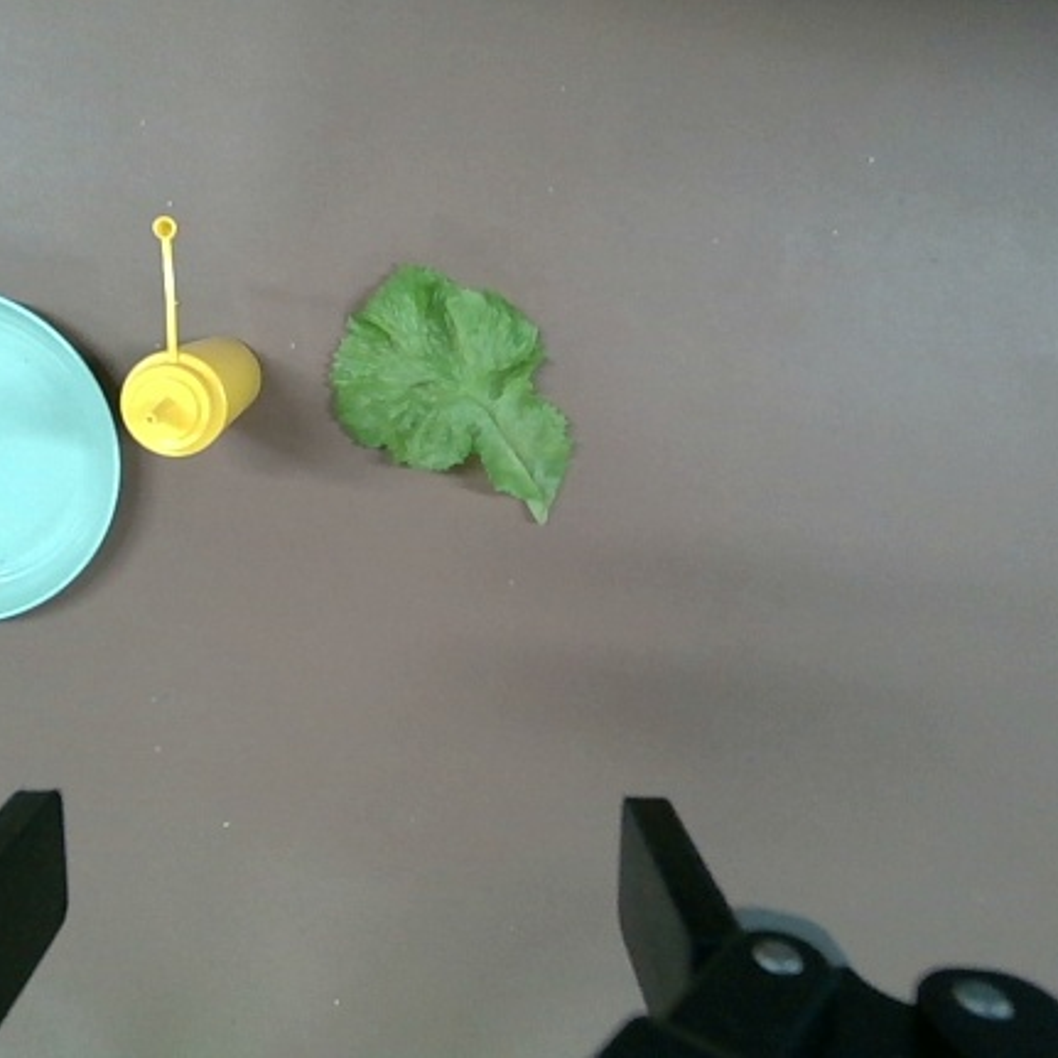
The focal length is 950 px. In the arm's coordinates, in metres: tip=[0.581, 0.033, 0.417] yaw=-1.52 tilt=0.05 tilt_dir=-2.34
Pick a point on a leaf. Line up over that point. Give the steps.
Leaf: pixel (438, 359)
Spot straight below the gripper: (365, 469)
Gap right in the picture ~ 0.042 m
Gap up in the picture ~ 0.066 m
Picture right, in the arm's axes = (cos(yaw), sin(yaw)) = (cos(-1.52), sin(-1.52)) = (0.051, -0.999)
Picture up, in the arm's axes = (-sin(yaw), cos(yaw)) = (0.999, 0.051)
Move = gap right * picture right + gap up * picture up = 0.042 * (0.051, -0.999) + 0.066 * (0.999, 0.051) = (0.068, -0.039) m
Goal = tip + move = (0.581, 0.033) + (0.068, -0.039) = (0.649, -0.006) m
Distance to move = sqrt(0.068**2 + (-0.039)**2) = 0.078 m
Lined up before moving (within 0.02 m)? 0.078 >= 0.02, so no
